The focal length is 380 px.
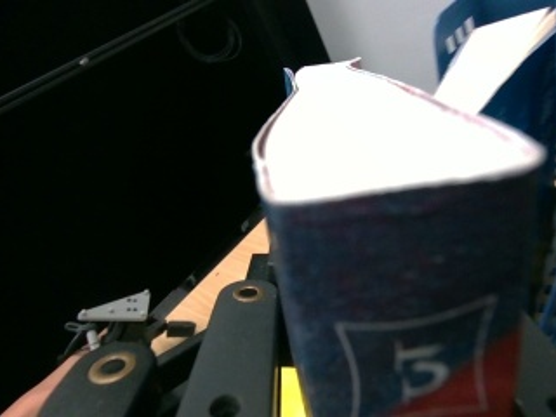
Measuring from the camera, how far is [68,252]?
1.336 meters

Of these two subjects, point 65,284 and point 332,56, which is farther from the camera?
point 332,56

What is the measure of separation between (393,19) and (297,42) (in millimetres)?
395

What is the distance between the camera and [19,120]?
1.182 meters

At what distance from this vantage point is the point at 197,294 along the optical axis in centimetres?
66.5

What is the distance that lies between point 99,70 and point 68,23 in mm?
154

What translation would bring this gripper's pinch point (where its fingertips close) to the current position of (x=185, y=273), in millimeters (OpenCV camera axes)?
(-427, 284, 1610)

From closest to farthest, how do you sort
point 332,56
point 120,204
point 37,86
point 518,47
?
point 518,47 → point 37,86 → point 120,204 → point 332,56

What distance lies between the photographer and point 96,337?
18.21 inches

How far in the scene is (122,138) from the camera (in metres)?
1.399

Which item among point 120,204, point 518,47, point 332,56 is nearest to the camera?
point 518,47

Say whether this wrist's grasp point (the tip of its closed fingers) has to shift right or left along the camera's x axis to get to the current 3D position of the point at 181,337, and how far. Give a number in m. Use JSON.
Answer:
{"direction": "left", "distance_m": 0.159}

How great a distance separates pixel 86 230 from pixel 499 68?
1401 mm

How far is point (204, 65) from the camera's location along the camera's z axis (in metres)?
1.578

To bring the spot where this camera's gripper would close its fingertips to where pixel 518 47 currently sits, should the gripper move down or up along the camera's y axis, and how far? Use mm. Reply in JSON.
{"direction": "up", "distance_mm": 113}

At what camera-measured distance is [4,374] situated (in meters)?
1.256

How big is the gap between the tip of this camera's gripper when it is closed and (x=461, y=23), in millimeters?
284

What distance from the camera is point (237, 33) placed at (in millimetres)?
1599

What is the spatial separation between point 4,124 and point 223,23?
89.1cm

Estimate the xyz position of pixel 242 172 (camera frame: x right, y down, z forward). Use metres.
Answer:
(-0.164, -0.170, 1.823)

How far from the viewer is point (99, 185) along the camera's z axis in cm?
137.1

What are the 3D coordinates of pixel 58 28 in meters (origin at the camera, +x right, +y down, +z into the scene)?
(-0.675, -0.556, 1.217)

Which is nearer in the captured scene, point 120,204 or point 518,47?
point 518,47

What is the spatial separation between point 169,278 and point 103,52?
90.4 centimetres

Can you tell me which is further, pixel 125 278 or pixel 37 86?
pixel 125 278

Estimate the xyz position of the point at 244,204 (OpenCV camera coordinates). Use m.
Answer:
(-0.161, -0.021, 1.876)

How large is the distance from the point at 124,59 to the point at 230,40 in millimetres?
453
